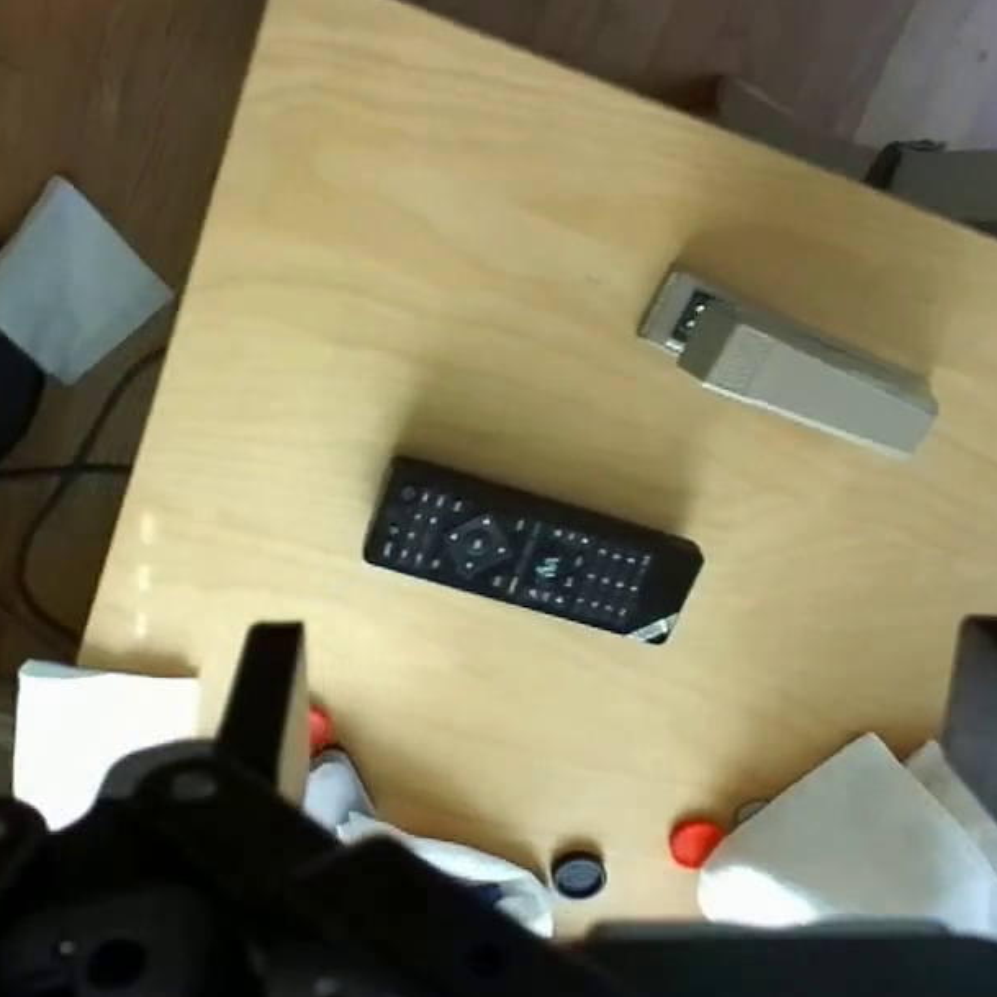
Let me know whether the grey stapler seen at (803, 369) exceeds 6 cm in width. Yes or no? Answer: no
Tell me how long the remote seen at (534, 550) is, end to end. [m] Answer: ~0.156 m
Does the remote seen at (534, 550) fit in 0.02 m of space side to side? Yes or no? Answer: no
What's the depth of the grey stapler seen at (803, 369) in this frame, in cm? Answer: ~51.2 cm
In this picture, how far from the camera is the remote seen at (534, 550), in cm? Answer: ~57.0 cm
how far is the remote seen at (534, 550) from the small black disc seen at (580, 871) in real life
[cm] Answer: ~21.8 cm
